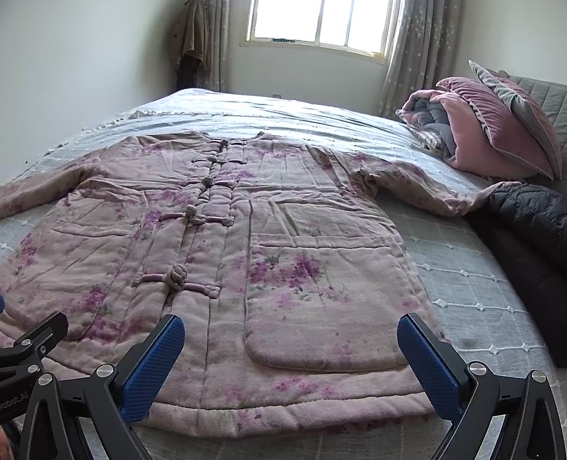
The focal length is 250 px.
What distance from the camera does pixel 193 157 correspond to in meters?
0.458

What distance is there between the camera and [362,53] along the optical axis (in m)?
1.885

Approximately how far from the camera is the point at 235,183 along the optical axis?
378 millimetres

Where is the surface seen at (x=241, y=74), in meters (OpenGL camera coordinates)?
(-0.412, 1.505, -2.101)

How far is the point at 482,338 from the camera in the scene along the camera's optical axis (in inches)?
7.97

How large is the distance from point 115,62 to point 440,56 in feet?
8.807

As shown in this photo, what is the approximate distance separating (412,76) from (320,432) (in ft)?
8.233

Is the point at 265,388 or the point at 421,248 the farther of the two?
the point at 421,248

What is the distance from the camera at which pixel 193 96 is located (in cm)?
112.2

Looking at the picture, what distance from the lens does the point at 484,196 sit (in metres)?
0.388

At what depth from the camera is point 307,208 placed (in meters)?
0.321

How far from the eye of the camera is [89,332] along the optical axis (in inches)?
6.03

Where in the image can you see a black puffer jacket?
[556, 265]

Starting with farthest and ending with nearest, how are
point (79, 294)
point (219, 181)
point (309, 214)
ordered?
point (219, 181), point (309, 214), point (79, 294)

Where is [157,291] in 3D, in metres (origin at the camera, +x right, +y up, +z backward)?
(-0.111, -0.053, -0.198)

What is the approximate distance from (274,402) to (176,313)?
0.105m

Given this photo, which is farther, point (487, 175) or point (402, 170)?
point (487, 175)

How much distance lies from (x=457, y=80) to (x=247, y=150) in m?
1.054
